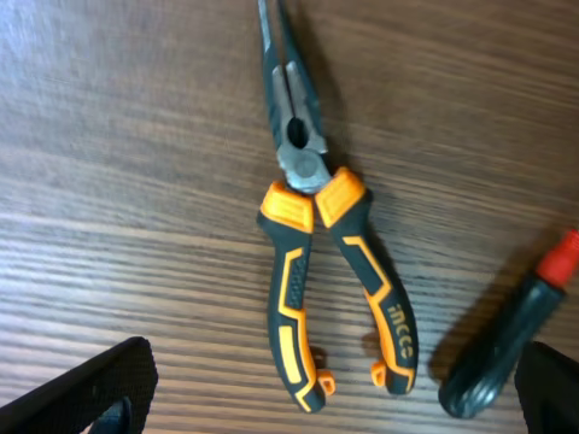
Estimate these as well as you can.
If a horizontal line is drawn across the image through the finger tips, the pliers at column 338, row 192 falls above it.
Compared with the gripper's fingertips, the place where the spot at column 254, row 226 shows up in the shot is higher.
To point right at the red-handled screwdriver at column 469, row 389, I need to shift 0.058 m to the right and 0.068 m down.
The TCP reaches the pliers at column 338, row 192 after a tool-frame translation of 0.000 m to the right, 0.021 m up and 0.057 m forward.
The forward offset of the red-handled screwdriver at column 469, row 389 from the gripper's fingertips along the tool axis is 0.051 m.
